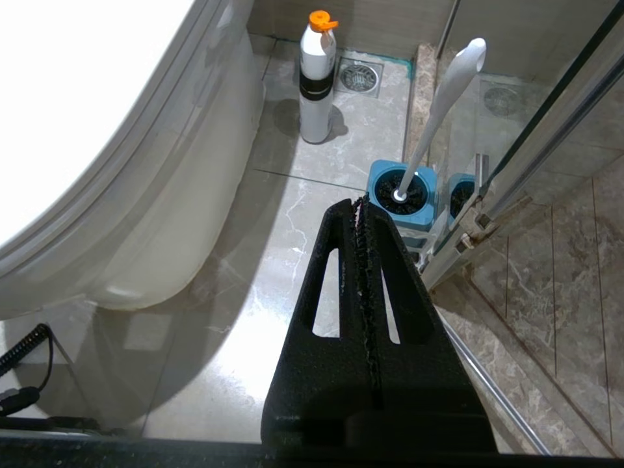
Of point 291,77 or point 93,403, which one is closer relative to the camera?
point 93,403

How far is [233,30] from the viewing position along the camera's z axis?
460mm

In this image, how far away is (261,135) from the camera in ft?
2.671

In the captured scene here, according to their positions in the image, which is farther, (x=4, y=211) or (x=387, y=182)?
(x=387, y=182)

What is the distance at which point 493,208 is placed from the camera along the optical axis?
39.0 centimetres

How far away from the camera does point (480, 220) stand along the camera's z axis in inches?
16.25

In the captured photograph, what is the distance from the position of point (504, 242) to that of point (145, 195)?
1.864 feet

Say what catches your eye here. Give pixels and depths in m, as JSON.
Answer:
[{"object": "brush holder", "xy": [402, 195], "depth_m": 0.594}, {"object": "orange cap", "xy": [320, 19], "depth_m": 0.593}]

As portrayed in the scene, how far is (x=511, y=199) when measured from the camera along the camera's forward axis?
1.203 feet

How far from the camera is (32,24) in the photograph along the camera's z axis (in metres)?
0.347

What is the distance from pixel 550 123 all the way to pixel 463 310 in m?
0.385

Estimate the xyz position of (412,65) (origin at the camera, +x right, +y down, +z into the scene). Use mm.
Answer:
(217, -368, 914)

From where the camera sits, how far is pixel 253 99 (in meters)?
0.765

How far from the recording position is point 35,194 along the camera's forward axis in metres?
0.291

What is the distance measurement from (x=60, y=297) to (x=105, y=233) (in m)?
0.081

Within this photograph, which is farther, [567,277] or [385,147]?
[385,147]

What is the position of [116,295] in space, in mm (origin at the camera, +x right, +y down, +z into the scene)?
(-273, 85, 579)

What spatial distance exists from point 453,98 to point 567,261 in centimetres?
44.0
